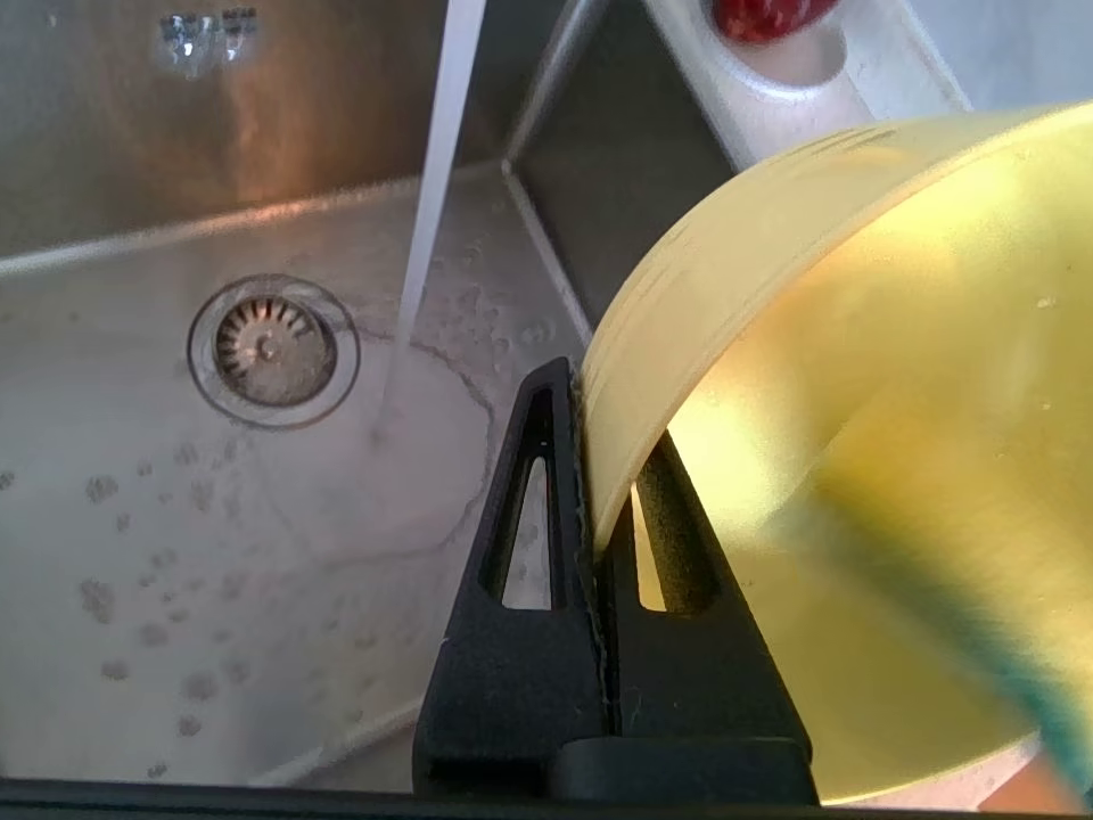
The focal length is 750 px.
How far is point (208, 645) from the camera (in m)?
0.465
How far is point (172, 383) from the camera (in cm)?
51.8
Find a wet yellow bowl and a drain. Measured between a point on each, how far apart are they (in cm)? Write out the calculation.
Wet yellow bowl: pixel (913, 334), depth ≈ 15.2 cm
Drain: pixel (270, 339), depth ≈ 54.8 cm
Gap in the image plane ≈ 25.8 cm
Depth gap = 54.8 - 15.2 = 39.6 cm
Total distance = sqrt(gap in the image plane^2 + depth gap^2) = sqrt(25.8^2 + 39.6^2) = 47.3 cm
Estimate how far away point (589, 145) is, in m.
0.539
